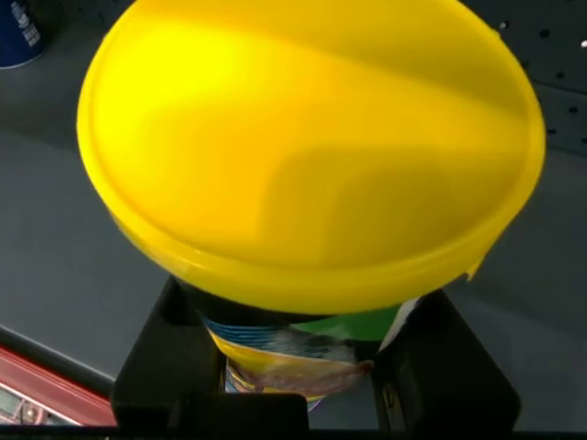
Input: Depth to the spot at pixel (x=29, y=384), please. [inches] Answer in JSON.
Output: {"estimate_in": 9.0}
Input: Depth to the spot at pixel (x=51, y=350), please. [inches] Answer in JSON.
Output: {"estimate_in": 8.8}
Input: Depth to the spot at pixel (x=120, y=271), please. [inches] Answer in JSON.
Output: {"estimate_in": 10.1}
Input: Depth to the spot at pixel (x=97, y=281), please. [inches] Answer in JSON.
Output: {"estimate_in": 9.8}
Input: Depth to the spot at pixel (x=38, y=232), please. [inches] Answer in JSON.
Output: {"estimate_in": 10.5}
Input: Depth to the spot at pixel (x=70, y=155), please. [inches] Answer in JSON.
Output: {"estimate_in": 12.0}
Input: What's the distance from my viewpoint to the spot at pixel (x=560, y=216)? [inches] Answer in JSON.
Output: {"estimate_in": 12.2}
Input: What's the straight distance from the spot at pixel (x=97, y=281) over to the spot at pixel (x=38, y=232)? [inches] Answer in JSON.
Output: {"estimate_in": 2.4}
